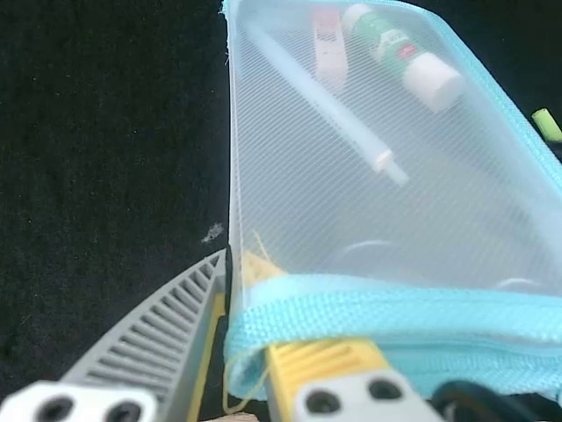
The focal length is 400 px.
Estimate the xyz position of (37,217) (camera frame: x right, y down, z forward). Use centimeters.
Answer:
(-14.2, 0.8, 24.4)

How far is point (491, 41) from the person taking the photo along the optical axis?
0.789 feet

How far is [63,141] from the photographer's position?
0.24m

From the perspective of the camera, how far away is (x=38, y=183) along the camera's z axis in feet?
0.79

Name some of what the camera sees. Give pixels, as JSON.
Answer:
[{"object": "pouch", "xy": [351, 194]}]

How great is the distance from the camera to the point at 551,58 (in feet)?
0.80

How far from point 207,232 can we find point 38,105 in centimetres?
12.3

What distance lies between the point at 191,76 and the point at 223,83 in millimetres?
19

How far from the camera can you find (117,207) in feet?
0.80

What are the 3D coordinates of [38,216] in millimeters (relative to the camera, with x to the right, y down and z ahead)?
(-142, 7, 244)

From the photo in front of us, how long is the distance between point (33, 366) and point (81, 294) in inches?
2.26

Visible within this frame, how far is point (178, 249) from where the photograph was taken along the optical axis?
252 mm

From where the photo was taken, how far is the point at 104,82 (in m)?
0.23

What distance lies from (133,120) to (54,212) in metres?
0.07

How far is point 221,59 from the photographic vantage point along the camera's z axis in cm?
23.4
